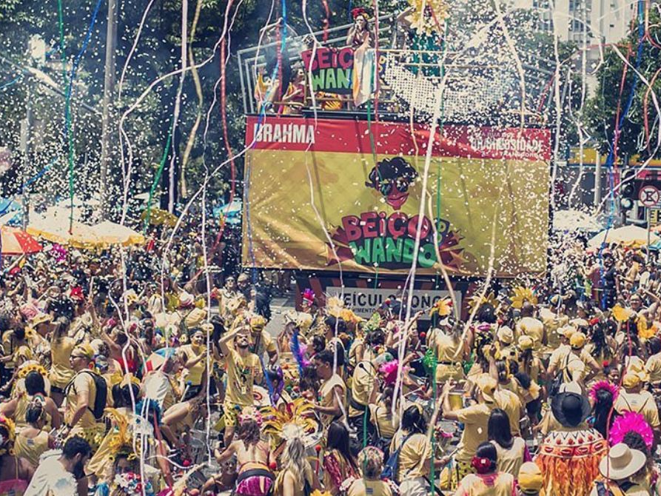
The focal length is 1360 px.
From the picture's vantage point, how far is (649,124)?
3305 cm

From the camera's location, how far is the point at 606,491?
277 inches

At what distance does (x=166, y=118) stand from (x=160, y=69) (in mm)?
1724

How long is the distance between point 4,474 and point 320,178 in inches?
394

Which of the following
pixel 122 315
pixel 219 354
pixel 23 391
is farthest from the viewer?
pixel 122 315

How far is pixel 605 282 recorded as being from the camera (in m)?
21.6

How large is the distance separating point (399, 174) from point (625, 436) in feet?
32.7

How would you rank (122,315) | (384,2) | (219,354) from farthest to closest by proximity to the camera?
(384,2)
(122,315)
(219,354)

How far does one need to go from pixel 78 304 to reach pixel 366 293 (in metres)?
4.35

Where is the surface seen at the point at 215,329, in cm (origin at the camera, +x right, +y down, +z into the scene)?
(-100, 70, 1178)

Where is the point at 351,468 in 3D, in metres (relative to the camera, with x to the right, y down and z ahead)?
(0.13, 1.30, 7.98)

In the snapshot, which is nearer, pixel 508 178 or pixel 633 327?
pixel 633 327

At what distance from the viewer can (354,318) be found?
13.9m

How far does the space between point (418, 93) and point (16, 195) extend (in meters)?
17.8

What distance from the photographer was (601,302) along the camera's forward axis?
2016 cm

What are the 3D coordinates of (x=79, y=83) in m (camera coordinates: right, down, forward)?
(-6.11, -4.01, 33.21)

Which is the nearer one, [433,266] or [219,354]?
[219,354]

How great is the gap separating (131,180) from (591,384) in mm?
21012

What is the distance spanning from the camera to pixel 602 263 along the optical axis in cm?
2268

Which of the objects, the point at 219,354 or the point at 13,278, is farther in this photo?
the point at 13,278

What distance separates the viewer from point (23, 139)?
115 feet

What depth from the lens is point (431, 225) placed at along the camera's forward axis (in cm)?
1733

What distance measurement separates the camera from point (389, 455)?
27.9ft
